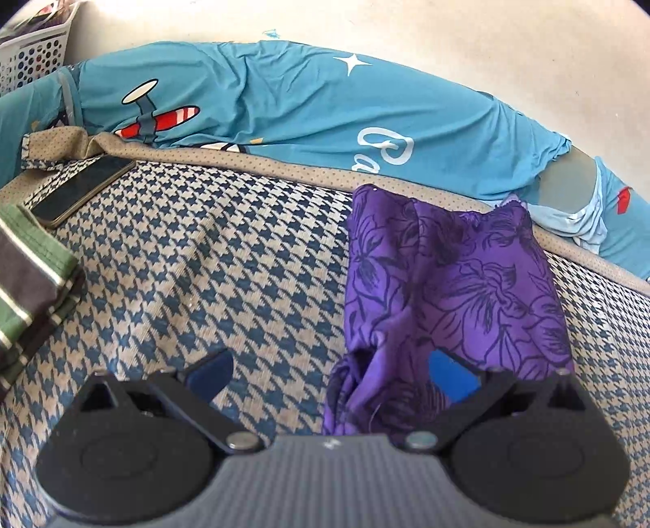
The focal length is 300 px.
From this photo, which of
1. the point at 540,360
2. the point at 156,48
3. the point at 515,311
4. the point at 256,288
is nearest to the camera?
the point at 540,360

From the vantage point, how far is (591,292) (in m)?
0.340

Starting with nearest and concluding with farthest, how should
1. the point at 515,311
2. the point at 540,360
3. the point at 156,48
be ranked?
the point at 540,360
the point at 515,311
the point at 156,48

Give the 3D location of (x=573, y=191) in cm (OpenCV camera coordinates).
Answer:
(40.5, -14.7, 36.9)

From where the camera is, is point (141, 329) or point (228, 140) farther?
point (228, 140)

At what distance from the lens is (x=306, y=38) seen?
1.201ft

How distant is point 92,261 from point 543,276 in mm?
438

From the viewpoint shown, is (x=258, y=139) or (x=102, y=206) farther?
(x=258, y=139)

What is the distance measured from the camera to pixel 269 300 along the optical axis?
0.246 meters

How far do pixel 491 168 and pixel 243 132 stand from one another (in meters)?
0.358

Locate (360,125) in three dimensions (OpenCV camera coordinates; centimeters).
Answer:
(3.8, -20.7, 36.6)

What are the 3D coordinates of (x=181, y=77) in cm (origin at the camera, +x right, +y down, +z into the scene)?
(-22.4, -30.1, 33.5)

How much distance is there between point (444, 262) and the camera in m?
0.271

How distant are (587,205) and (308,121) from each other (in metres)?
0.484

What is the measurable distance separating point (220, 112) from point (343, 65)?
0.181 meters

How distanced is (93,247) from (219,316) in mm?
169

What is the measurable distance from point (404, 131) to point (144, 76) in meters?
0.416

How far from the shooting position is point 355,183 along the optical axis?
0.377 metres

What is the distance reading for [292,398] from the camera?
0.195m

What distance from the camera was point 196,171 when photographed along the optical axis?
355 mm

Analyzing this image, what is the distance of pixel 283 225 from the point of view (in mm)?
310

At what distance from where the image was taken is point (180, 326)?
0.687ft

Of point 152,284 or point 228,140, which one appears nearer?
point 152,284
